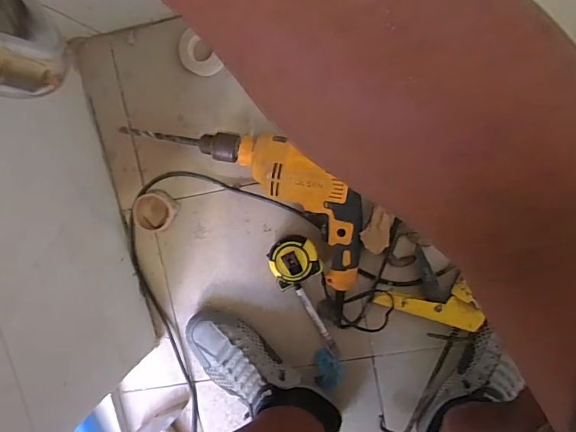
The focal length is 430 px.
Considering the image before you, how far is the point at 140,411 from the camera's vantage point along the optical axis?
717 millimetres

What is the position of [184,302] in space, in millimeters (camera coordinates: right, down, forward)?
(-165, 138, 688)

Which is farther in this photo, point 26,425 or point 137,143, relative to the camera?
point 137,143

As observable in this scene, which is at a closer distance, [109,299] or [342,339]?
[109,299]

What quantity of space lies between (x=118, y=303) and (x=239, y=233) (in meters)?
0.20

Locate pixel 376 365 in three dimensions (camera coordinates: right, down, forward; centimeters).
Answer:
(13.5, 22.9, 66.0)

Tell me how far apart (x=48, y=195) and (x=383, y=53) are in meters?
0.50

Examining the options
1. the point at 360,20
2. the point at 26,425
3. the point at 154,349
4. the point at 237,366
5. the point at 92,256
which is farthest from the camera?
the point at 154,349

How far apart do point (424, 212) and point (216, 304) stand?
0.55 metres

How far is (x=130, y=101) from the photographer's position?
0.66 metres

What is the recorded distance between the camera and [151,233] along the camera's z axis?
677mm

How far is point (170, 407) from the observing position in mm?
710

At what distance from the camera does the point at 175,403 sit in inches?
28.07

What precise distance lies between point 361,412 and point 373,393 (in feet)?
0.12

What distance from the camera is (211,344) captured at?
64.4 centimetres

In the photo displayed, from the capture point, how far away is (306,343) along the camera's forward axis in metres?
0.67

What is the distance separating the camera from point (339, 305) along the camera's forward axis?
0.64 metres

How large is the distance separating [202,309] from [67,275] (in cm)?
21.6

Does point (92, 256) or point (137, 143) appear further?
point (137, 143)

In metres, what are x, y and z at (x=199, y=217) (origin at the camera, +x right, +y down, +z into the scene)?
(-0.138, 0.003, 0.669)

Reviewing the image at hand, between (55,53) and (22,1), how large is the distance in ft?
0.11

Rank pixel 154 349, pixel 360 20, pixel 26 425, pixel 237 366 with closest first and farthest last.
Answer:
1. pixel 360 20
2. pixel 26 425
3. pixel 237 366
4. pixel 154 349

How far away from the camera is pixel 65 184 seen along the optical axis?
0.56 m
